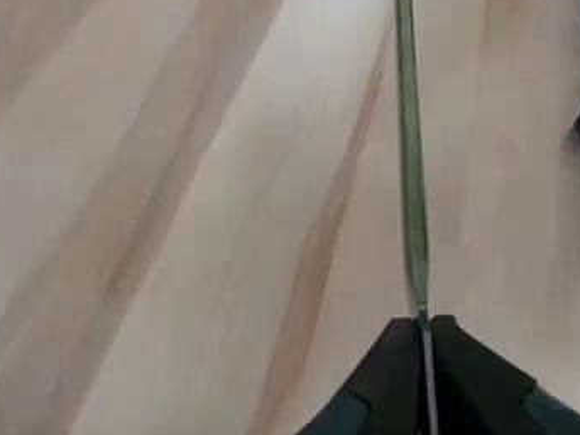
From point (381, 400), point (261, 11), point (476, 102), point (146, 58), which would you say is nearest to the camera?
point (381, 400)

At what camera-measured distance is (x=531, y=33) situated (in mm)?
281

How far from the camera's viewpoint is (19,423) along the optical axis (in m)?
0.109

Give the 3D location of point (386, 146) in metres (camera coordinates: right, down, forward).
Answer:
(0.034, -0.025, 0.190)

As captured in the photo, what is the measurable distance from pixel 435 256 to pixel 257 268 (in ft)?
0.216

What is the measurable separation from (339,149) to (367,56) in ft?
0.161

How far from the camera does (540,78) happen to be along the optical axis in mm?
266

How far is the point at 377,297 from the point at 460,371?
85mm

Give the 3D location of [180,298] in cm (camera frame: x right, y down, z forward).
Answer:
(-2.6, 2.0, 13.4)

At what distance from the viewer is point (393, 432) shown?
59 mm

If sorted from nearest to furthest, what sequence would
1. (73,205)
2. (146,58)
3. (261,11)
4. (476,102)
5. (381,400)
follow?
(381,400) < (73,205) < (146,58) < (261,11) < (476,102)

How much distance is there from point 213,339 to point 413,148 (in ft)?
0.345

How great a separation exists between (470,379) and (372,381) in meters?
0.014

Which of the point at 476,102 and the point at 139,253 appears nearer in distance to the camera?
the point at 139,253

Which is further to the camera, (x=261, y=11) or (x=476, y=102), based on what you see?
(x=476, y=102)

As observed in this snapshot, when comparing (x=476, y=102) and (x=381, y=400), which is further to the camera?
(x=476, y=102)

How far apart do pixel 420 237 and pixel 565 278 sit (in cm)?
7.7

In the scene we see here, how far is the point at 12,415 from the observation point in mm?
109

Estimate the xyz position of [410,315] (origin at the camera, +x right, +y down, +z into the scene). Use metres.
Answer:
(0.037, 0.030, 0.164)

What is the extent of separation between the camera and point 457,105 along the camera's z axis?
0.727 feet

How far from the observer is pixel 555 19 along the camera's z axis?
0.303 metres

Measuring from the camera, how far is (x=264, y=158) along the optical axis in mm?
163

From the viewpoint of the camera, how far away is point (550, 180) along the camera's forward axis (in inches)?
9.14
